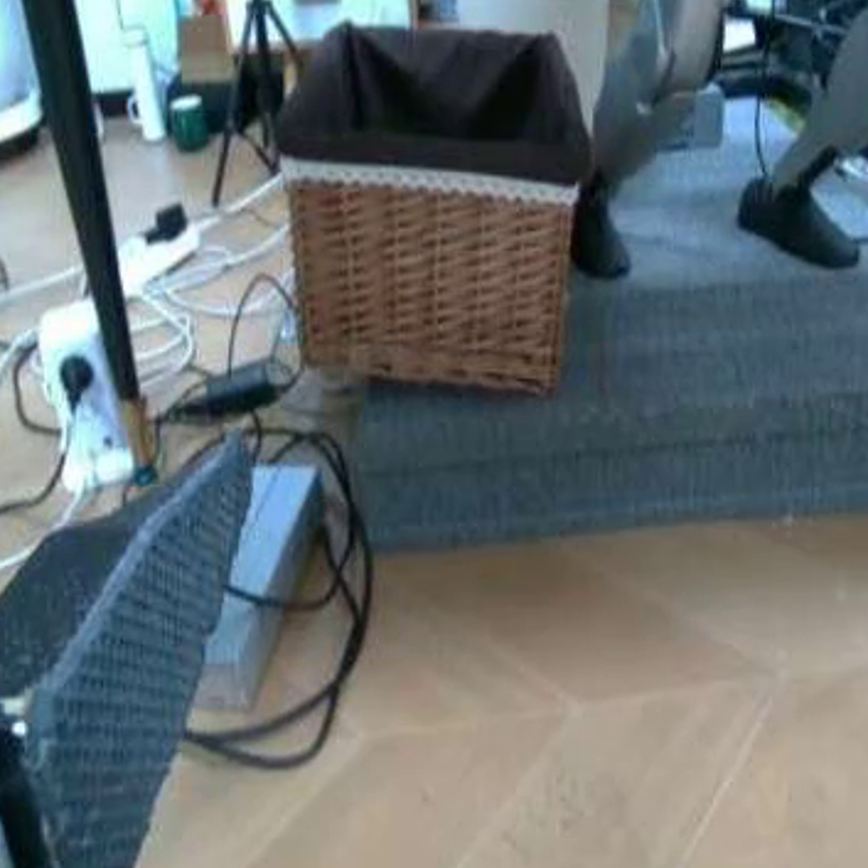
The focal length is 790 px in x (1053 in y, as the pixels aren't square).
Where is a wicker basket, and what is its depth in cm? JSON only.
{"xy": [431, 269], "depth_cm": 84.0}
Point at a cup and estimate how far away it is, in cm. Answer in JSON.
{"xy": [185, 116], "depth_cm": 206.3}
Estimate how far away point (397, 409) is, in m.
0.886
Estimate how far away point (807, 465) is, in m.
0.898
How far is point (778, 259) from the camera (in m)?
1.127
